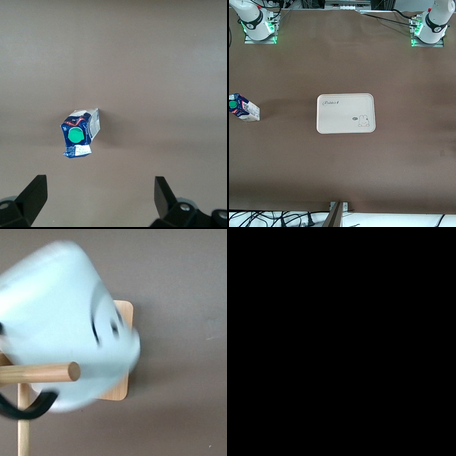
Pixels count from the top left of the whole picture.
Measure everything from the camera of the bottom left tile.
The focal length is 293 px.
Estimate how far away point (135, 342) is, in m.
0.22
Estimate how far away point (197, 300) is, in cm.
45.6
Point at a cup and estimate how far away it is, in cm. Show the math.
Location: (54, 328)
Endpoints: (13, 362), (109, 293)
Size in the image = √((109 − 13)² + (362 − 293)²) = 118 px
Physical size ≈ 8.0 cm
Depth = focal length × physical size / size in the image = 293 × 8.0 / 118 = 19.9 cm
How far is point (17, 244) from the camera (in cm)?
46.8
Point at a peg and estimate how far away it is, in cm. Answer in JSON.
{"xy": [40, 373], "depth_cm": 15.0}
